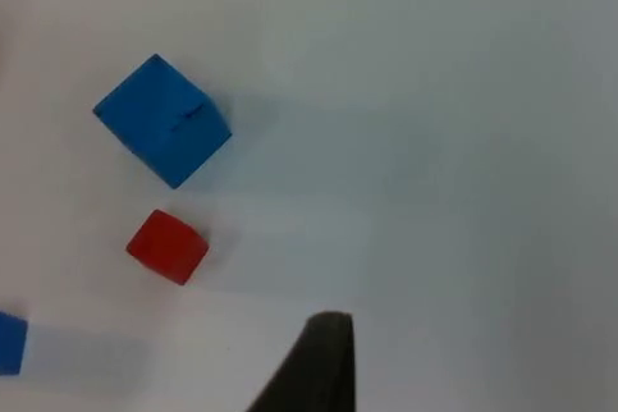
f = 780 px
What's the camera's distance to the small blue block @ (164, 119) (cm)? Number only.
44.0
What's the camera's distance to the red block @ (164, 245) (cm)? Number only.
43.1
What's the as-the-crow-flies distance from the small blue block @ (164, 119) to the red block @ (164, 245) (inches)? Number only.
2.8
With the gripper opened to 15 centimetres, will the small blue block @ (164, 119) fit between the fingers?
Yes
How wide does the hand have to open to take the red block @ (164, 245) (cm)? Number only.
3.8
